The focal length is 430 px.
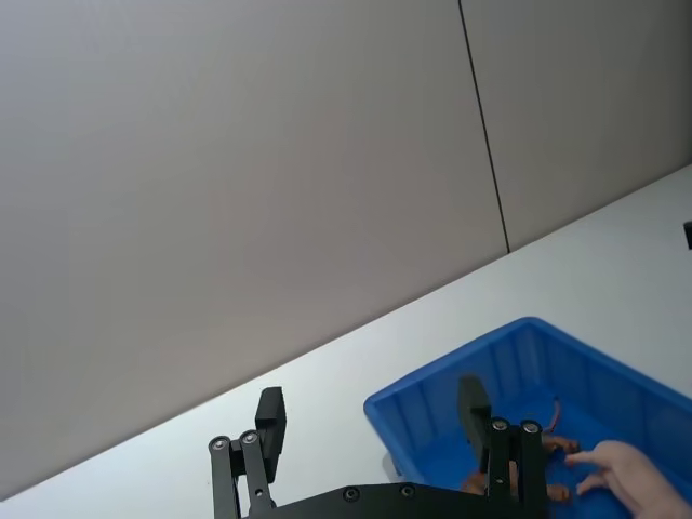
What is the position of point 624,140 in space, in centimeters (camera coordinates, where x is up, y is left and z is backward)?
(19.1, -46.6, -71.1)

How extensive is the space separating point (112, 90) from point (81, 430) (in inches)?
16.00

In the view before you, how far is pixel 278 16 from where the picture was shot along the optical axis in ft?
1.62

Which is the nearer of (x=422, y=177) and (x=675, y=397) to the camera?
(x=675, y=397)

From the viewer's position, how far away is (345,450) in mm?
412

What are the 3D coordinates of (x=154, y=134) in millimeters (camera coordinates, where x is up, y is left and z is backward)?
(134, 218, -478)

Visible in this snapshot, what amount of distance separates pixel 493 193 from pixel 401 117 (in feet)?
0.64

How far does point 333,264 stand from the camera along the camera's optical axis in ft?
1.93

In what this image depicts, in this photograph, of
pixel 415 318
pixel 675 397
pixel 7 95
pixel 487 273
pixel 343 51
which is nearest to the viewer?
pixel 675 397

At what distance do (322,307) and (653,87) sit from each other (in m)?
0.66

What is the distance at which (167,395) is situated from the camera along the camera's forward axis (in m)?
0.55

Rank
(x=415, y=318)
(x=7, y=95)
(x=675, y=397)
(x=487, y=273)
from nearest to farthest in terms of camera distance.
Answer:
(x=675, y=397) → (x=7, y=95) → (x=415, y=318) → (x=487, y=273)

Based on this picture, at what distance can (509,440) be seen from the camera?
0.506 ft

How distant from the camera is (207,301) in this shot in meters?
0.54

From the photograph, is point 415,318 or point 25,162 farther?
point 415,318

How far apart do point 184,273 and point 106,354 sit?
13.3cm

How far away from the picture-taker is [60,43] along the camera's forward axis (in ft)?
1.41

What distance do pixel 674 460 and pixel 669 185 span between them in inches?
23.84

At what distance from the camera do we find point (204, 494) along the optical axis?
414 mm

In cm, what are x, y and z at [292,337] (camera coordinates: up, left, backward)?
(-11.7, 7.7, -59.1)

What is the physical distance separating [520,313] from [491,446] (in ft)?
1.32

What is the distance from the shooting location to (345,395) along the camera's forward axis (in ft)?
1.59
